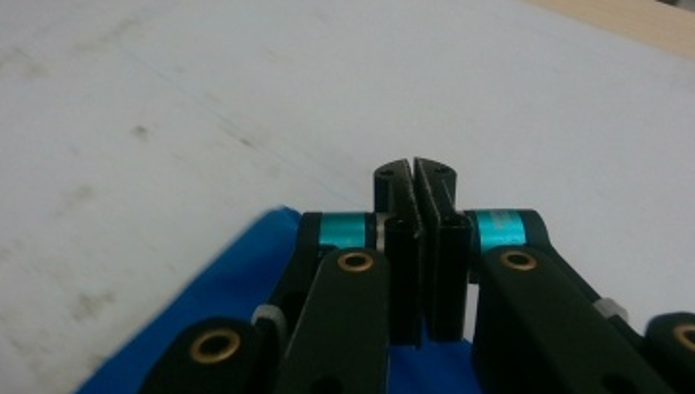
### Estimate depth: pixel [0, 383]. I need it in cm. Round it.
It's roughly 20 cm from the lens.

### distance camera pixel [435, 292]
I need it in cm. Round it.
Maybe 9 cm.

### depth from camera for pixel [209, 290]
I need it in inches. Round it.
Pixel [209, 290] sits about 8 in away.

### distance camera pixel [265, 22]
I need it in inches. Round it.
Pixel [265, 22] sits about 13 in away.

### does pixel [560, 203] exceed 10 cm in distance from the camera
Yes.

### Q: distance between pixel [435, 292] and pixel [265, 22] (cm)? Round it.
I'd say 30 cm.

